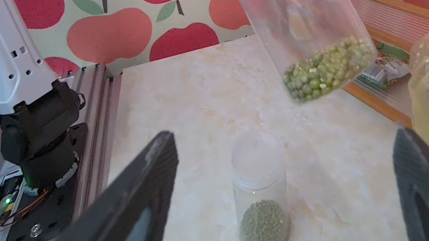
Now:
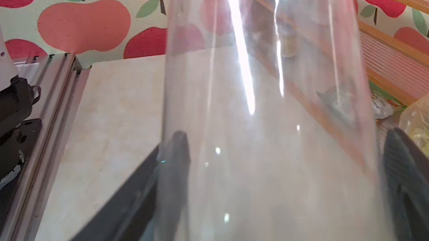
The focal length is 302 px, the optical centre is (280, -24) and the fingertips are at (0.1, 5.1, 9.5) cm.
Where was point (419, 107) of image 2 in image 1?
[426, 39]
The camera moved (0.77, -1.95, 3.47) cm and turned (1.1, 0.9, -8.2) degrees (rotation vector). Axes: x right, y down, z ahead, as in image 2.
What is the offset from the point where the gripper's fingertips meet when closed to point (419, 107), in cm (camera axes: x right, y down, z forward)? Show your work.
Match in image 1: (426, 39)
Lens distortion: small, but non-square pixels can throw off triangulation
Depth by eye ≈ 24.0 cm
Right of the camera ≈ 11.0 cm
Down from the camera ≈ 9.7 cm
From the fingertips = (right, down, depth) − fingertips = (11.0, 9.7, 24.0) − (0.1, 5.1, 9.5) = (10.9, 4.6, 14.5) cm
Would closing now pinch that exact spot? no
